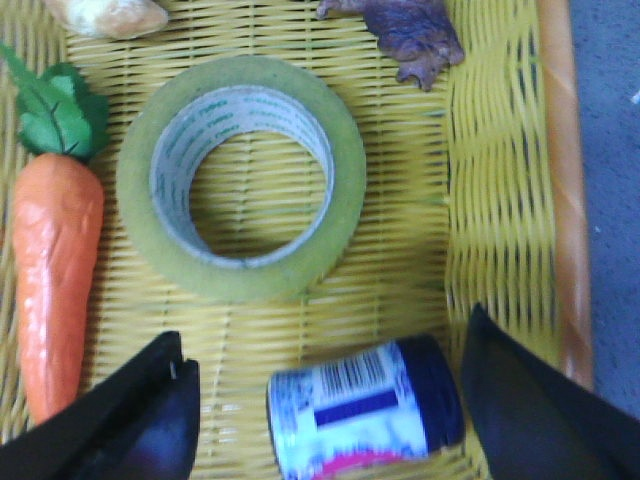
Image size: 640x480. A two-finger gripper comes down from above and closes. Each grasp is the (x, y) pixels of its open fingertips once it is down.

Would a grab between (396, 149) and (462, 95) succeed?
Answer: No

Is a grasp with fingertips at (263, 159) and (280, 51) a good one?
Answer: Yes

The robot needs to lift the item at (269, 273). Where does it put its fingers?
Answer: [[292, 160], [360, 109]]

